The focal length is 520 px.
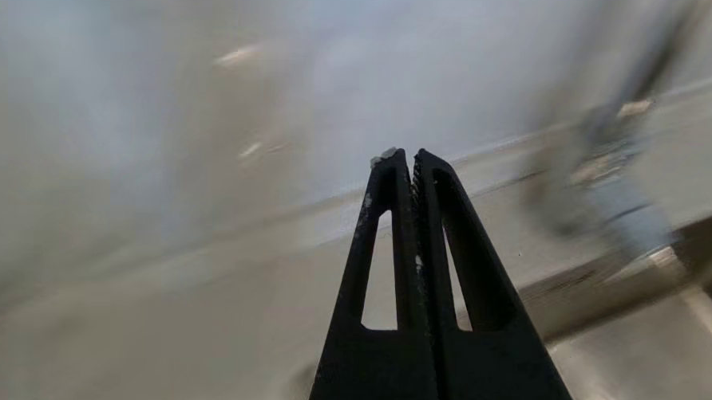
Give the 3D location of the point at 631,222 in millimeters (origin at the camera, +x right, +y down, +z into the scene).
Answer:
(199, 16, 367)

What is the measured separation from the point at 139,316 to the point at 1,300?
11.6cm

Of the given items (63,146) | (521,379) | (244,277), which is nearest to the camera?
(521,379)

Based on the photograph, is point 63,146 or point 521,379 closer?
point 521,379

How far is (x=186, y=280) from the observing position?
0.438 metres

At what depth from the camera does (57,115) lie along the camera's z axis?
1.096ft

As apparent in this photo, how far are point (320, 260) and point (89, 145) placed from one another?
199 millimetres

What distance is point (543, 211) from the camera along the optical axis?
464 mm

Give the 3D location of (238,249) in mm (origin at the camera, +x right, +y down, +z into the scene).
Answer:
(-102, 43, 454)

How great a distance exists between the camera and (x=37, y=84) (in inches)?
12.40

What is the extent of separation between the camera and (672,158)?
0.512 meters

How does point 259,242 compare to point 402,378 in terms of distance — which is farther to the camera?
point 259,242

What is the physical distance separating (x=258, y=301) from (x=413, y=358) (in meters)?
0.366

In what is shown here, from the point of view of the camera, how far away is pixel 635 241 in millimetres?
363

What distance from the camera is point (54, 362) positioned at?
401mm

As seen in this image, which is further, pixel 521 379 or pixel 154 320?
pixel 154 320

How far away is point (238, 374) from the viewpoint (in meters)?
0.394

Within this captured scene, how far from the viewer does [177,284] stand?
436 millimetres

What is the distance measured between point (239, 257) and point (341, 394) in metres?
0.389

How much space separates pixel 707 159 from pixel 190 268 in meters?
0.511

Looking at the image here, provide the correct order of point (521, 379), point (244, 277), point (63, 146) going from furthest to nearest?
1. point (244, 277)
2. point (63, 146)
3. point (521, 379)

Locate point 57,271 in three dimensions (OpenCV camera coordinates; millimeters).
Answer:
(-243, 58, 427)

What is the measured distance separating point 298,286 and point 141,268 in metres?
0.135
